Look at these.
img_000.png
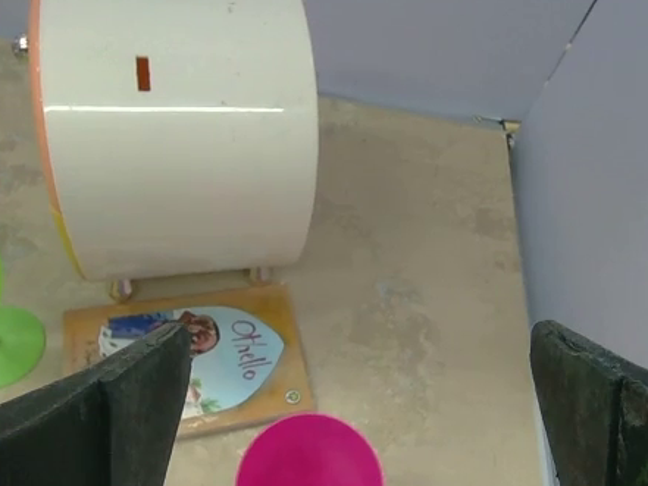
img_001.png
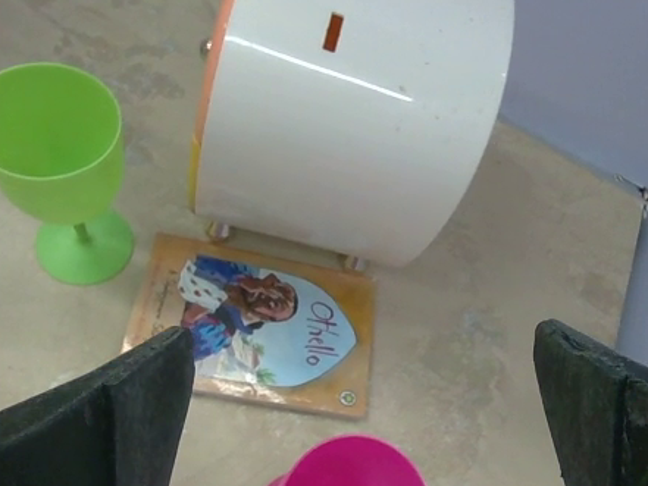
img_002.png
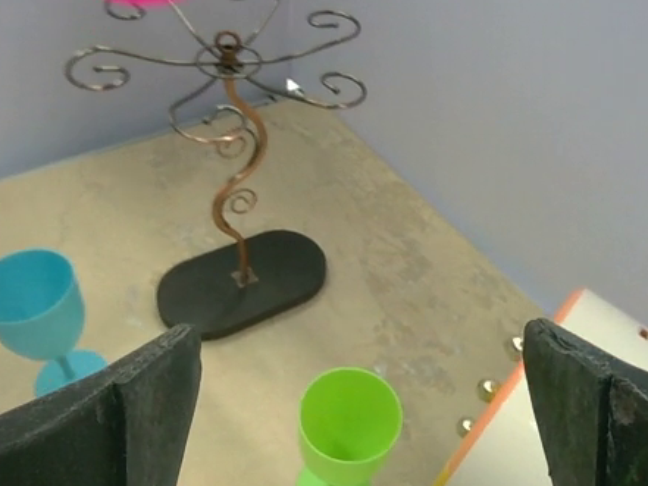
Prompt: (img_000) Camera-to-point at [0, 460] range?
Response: around 74 millimeters

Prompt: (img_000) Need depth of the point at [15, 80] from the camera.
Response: around 659 millimeters

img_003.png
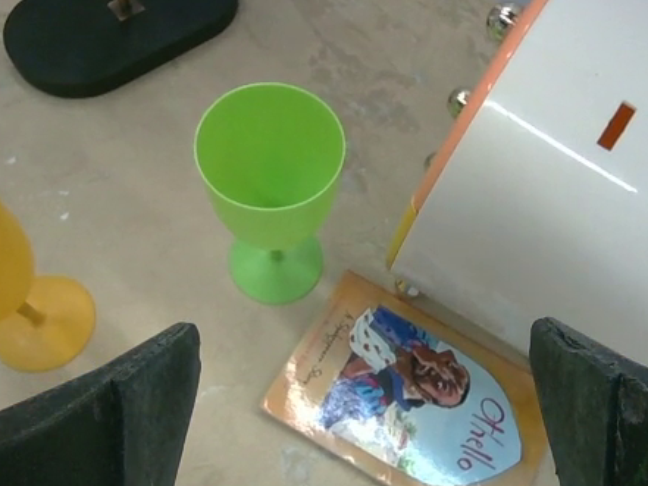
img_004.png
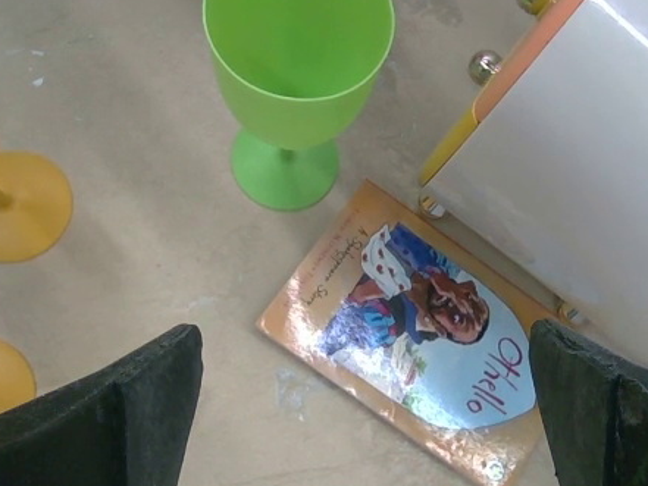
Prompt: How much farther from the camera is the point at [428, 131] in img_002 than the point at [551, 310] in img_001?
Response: 272 millimeters

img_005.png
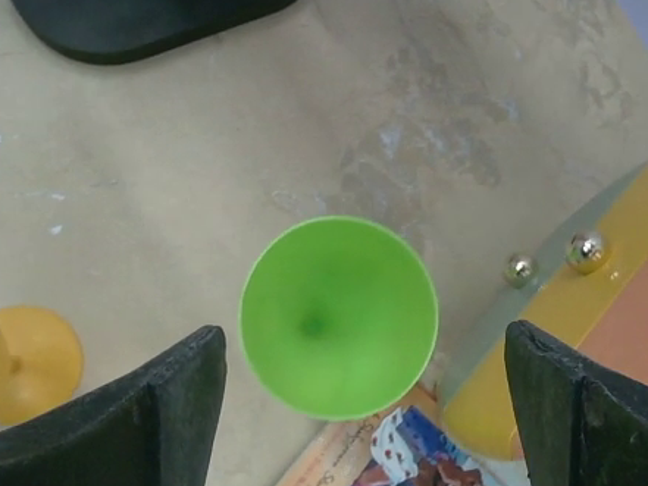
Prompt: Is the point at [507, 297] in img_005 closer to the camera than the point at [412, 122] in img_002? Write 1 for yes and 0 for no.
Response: 1

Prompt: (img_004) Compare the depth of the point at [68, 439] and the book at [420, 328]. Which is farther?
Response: the book at [420, 328]

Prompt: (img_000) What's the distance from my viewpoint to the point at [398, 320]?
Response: around 562 millimeters

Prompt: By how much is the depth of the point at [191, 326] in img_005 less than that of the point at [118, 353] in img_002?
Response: 279 millimeters

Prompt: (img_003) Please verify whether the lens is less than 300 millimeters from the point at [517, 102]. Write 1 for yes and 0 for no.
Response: 1

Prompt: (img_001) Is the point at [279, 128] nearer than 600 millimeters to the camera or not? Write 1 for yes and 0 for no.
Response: 1

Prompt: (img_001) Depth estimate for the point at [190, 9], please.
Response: around 633 millimeters

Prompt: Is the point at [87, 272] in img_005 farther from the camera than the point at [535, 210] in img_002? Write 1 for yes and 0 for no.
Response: 0

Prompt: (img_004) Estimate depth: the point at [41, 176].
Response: around 392 millimeters

